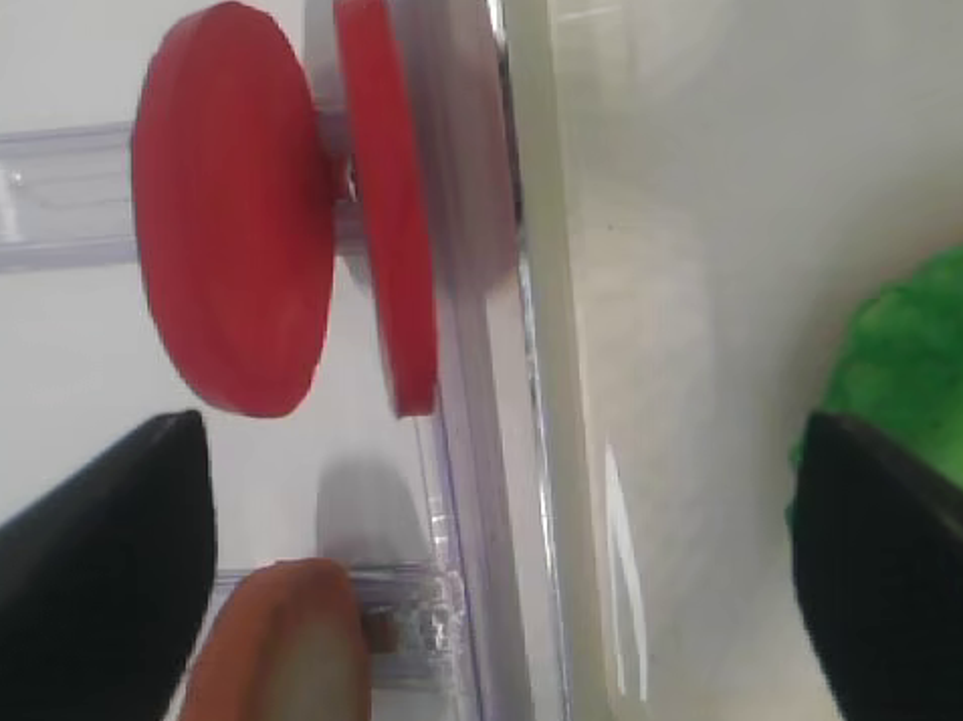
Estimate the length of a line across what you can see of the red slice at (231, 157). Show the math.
Physical size: about 7.5 cm
Edges: (224, 5), (245, 412)
Apparent size = sqrt((245 - 224)^2 + (412 - 5)^2) = 408 px
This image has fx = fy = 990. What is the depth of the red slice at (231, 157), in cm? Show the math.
Depth = focal length * physical size / apparent size = 990 * 7.5 / 408 = 18.2 cm
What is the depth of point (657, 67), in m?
0.226
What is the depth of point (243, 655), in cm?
20.4
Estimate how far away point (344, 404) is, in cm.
26.1
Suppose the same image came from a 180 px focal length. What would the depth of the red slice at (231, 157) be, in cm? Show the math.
Depth = focal length * physical size / apparent size = 180 * 7.5 / 408 = 3.3 cm
